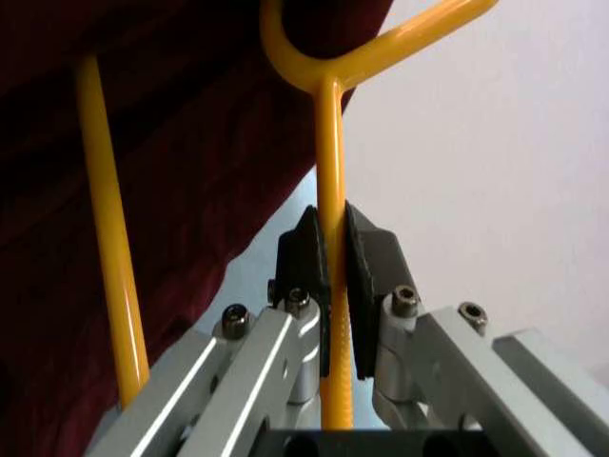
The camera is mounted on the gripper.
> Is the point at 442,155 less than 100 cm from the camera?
Yes
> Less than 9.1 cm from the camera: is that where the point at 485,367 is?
Yes
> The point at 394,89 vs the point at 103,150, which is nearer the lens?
The point at 103,150
